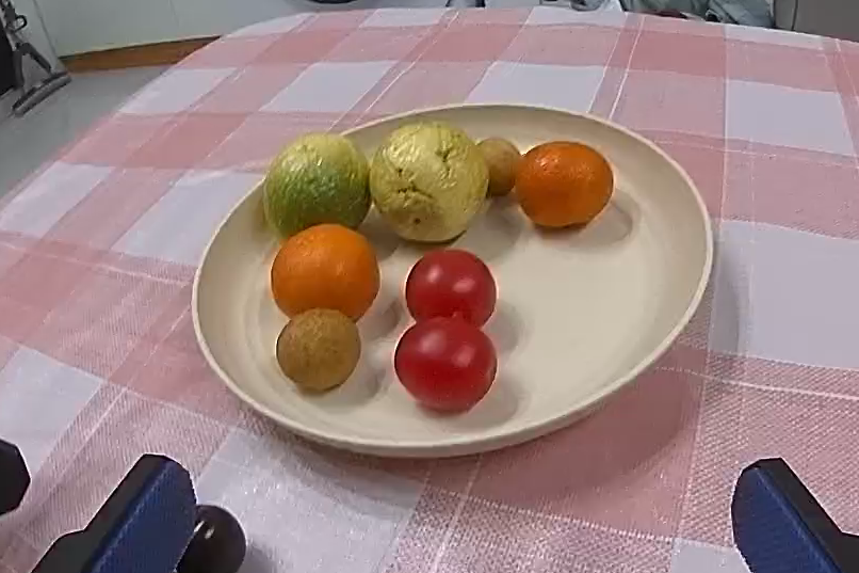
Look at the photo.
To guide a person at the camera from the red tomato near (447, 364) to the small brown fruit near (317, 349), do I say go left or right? left
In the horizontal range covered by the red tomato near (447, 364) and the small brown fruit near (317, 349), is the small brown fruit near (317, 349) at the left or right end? left
